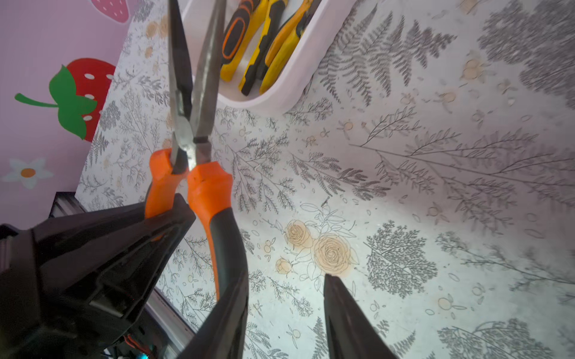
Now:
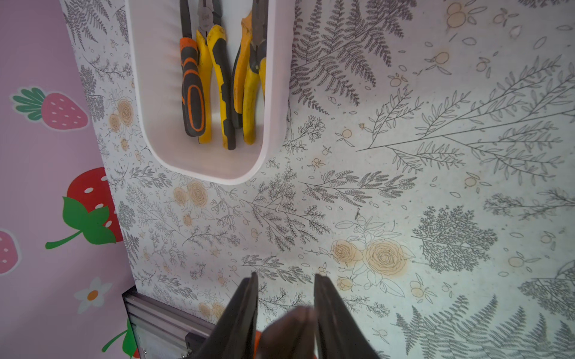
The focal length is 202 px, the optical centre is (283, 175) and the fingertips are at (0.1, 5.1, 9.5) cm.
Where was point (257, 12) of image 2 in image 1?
out of view
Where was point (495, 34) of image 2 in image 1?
[495, 97]
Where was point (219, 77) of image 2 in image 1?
[266, 29]
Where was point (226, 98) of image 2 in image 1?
[262, 47]
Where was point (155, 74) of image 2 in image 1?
out of view
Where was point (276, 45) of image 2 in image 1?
[320, 23]
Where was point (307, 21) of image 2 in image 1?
[357, 22]
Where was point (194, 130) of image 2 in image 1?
[222, 55]
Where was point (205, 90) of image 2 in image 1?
[247, 35]
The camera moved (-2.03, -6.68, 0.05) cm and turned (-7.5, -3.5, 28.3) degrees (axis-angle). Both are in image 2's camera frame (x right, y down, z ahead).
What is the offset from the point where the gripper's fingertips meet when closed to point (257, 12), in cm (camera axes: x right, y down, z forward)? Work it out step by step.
Match in image 1: out of view, so can't triangulate
Depth by eye ≈ 18.0 cm
Right of the camera ≈ -2.3 cm
Down from the camera ≈ -13.6 cm
From the fingertips = (right, down, depth) - fingertips = (-2.3, -13.6, 18.0) - (0.1, 5.1, 9.5) = (-2.4, -18.7, 8.5) cm
Would the fingertips close on that exact spot? no
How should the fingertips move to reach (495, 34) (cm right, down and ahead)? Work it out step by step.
Match in image 1: (495, 97)
Lens distortion: small
Corrected for the turn = (495, 97) rotated by (7.5, 3.5, -28.3) degrees = (464, -54)
Shift in y = -54 - 34 = -88 px
Pixels from centre = -54 - 175 = -229 px
Depth = (focal length * move down - pixels from centre * move ahead) / shift = (202 * (-6.68) - (-229) * 0.05) / (-88) = (-1349.36 - (-11.45)) / (-88) = -1337.91 / (-88) = 15.2 cm
Right of the camera ≈ 16.1 cm
Down from the camera ≈ -10.0 cm
From the fingertips = (right, down, depth) - fingertips = (16.1, -10.0, 15.2) - (0.1, 5.1, 9.5) = (16.0, -15.1, 5.7) cm
Would the fingertips close on that exact spot? no
